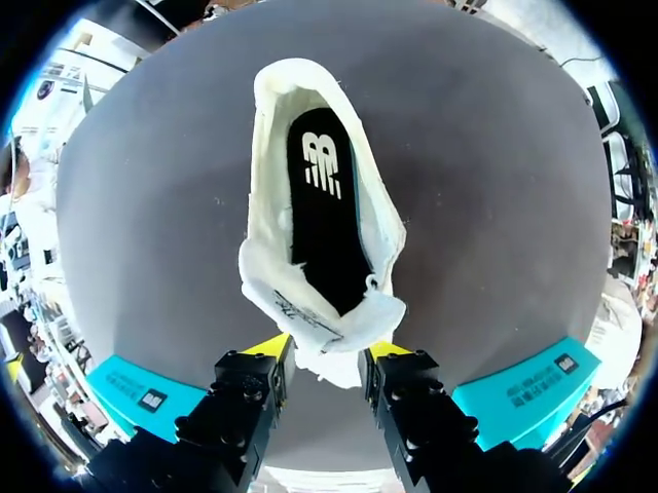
farther item, pixel (425, 255) vs the black insole near (324, 231) = pixel (425, 255)
pixel (445, 209) / the black insole near (324, 231) distance = 135mm
the white logo near (321, 165) depth estimate = 168mm
pixel (236, 175) to the white logo near (321, 165) straight line = 104mm
camera depth of pixel (173, 338) = 264mm
foreground pick, pixel (153, 287) vs pixel (445, 209) = pixel (445, 209)
